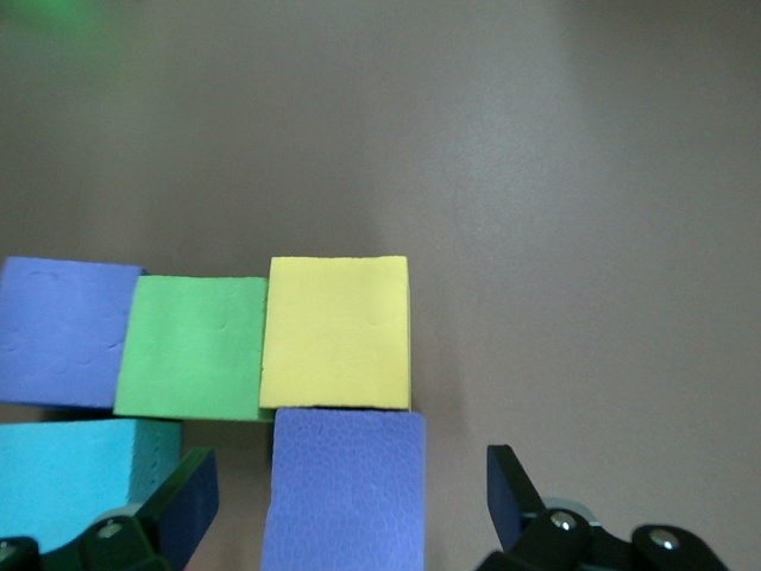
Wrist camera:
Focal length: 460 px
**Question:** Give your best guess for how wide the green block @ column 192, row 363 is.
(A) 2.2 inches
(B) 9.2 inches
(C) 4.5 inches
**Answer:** (A)

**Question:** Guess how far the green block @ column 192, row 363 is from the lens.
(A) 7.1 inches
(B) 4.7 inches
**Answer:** (A)

